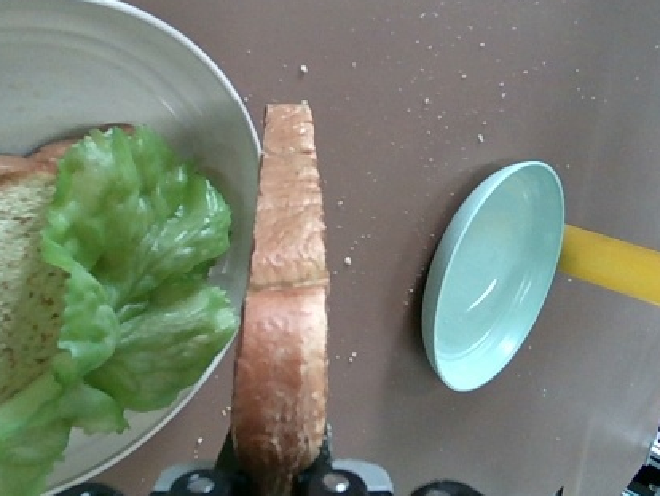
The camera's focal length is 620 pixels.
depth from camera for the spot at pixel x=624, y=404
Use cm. 115.9cm
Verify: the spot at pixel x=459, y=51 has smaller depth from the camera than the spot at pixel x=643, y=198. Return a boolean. true
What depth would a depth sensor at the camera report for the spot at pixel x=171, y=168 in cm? 25.5cm
